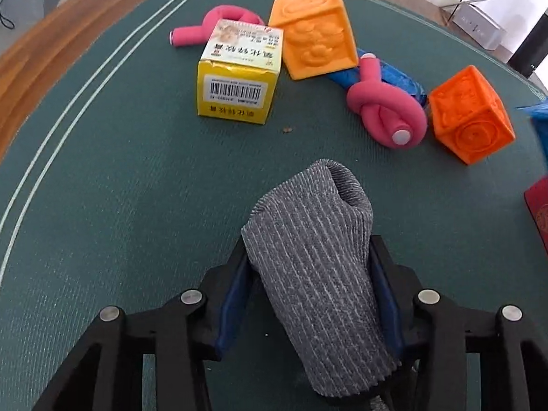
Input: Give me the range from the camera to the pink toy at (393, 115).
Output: 17.4 centimeters.
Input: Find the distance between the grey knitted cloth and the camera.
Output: 9.7 centimeters.
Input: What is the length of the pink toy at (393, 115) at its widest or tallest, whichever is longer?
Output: 5.6 centimeters.
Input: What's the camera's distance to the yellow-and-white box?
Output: 14.4 centimeters.
